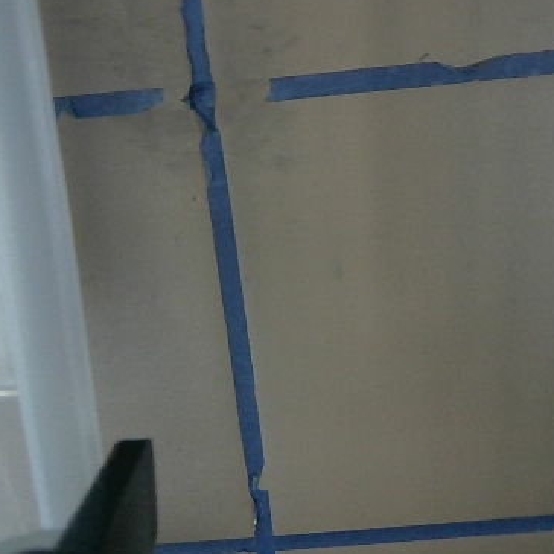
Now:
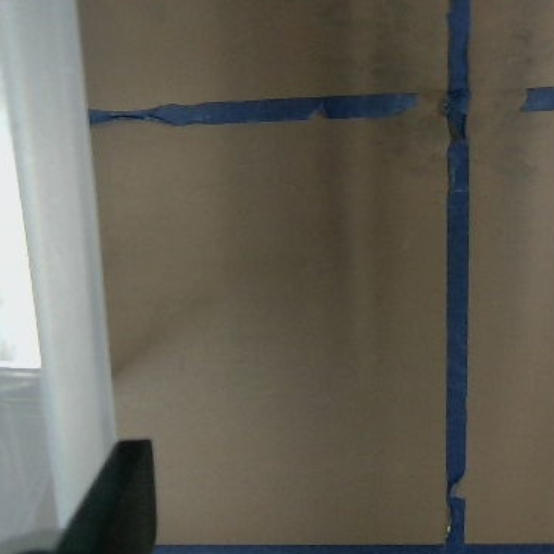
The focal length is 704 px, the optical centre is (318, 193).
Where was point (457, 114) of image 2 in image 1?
[204, 108]
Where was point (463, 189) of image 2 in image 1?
[221, 182]
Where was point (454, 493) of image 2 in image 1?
[256, 486]
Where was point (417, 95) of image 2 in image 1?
[162, 90]
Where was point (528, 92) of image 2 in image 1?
[271, 81]
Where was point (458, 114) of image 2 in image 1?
[205, 108]
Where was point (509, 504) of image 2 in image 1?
[312, 493]
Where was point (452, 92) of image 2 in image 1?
[196, 85]
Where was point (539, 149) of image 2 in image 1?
[290, 138]
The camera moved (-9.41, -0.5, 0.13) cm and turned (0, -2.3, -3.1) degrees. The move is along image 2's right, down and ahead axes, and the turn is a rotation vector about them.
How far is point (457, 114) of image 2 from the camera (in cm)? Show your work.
Same point in image 1: (204, 108)
Lens distortion: small
Without the rotation = (204, 108) rotated by (0, 2.3, 3.1) degrees = (238, 103)
Disparity in x = 238 - 457 = -219 px
Pixels from centre = 238 - 318 = -80 px
Depth = (focal length · move right - pixels from centre · move ahead) / disparity = (704 · (-9.41) - (-80) · 0.13) / (-219) = (-6624.64 - (-10.4)) / (-219) = -6614.24 / (-219) = 30.2 cm
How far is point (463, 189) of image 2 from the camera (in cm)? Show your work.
Same point in image 1: (221, 182)
Lens distortion: small
Without the rotation = (221, 182) rotated by (0, 2.3, 3.1) degrees = (250, 178)
Disparity in x = 250 - 463 = -213 px
Pixels from centre = 250 - 318 = -68 px
Depth = (focal length · move right - pixels from centre · move ahead) / disparity = (704 · (-9.41) - (-68) · 0.13) / (-213) = (-6624.64 - (-8.84)) / (-213) = -6615.8 / (-213) = 31.1 cm
